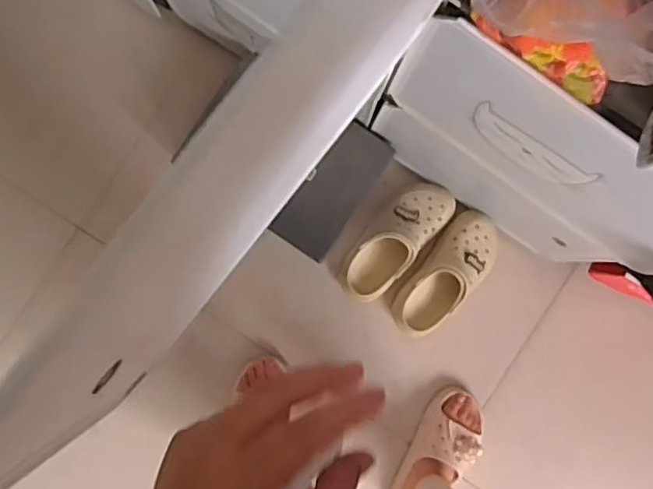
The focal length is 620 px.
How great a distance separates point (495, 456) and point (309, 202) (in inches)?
24.11

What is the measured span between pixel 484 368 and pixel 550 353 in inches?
4.91

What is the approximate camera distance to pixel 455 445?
1063 mm

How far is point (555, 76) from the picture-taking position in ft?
1.602

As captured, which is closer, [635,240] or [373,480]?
[635,240]

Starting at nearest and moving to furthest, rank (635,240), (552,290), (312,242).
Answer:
1. (635,240)
2. (312,242)
3. (552,290)

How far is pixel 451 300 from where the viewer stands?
1.084 meters

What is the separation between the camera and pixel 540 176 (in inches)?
27.30

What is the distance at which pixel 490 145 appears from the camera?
71.2cm

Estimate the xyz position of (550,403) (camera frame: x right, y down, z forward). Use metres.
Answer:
(0.415, 0.295, 1.143)

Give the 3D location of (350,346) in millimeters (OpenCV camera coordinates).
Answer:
(44, 188, 1142)

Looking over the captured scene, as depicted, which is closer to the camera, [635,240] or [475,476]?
[635,240]

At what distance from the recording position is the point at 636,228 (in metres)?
0.666

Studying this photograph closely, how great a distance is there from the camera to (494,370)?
45.10 inches

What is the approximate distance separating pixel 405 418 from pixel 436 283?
0.265 m

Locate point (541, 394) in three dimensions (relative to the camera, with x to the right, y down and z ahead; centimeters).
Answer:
(40.1, 27.9, 114.8)

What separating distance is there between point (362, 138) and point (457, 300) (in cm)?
32.7

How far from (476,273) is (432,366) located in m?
0.199

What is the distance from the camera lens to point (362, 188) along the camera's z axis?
3.333 ft

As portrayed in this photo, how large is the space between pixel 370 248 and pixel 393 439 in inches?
14.44

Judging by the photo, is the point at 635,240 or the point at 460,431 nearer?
the point at 635,240

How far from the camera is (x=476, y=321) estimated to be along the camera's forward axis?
1146 mm

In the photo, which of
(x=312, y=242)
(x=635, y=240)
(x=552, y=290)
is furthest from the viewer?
(x=552, y=290)
